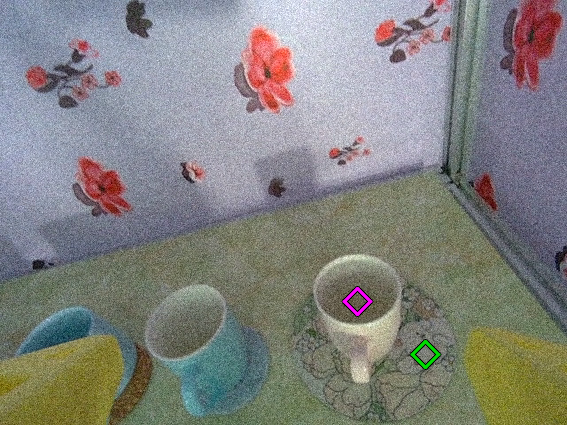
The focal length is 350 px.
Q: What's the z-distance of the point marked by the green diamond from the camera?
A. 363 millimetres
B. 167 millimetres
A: A. 363 millimetres
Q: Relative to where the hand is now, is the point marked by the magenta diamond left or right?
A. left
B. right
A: B. right
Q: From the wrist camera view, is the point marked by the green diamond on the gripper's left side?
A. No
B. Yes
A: A. No
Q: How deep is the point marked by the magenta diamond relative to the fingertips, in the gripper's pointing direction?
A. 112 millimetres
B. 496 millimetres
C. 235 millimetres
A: C. 235 millimetres
